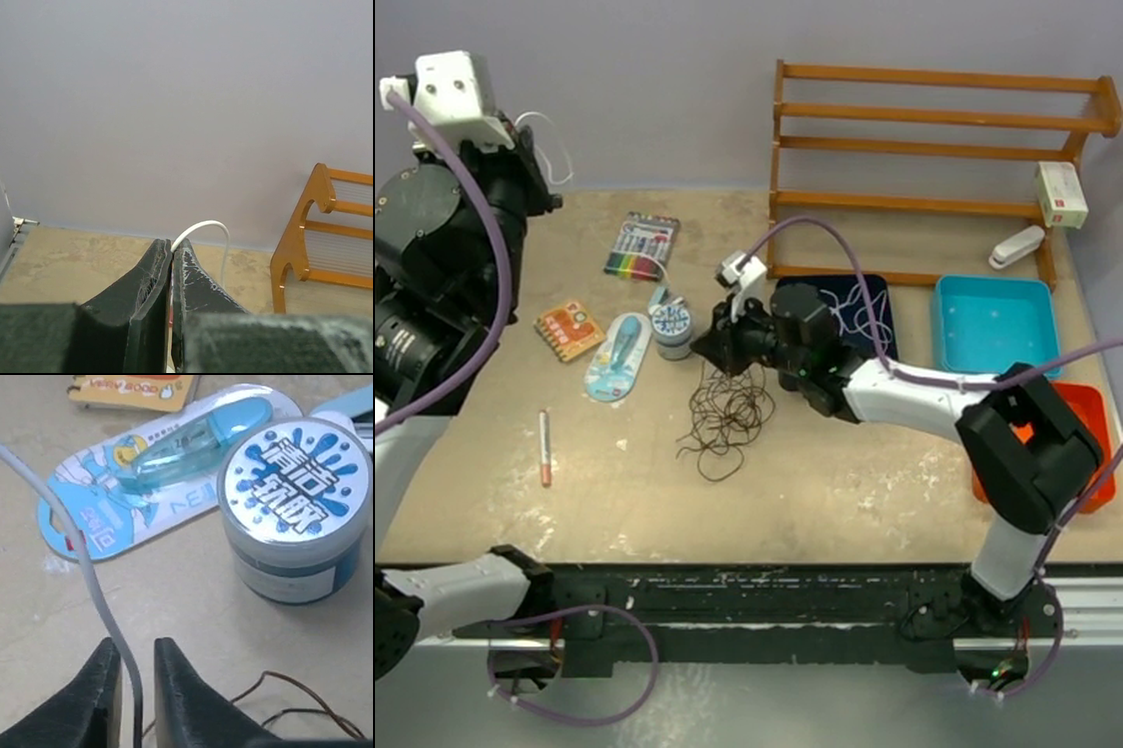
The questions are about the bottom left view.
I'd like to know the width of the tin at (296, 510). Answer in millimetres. 63 millimetres
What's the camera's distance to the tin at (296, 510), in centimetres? 21.8 centimetres
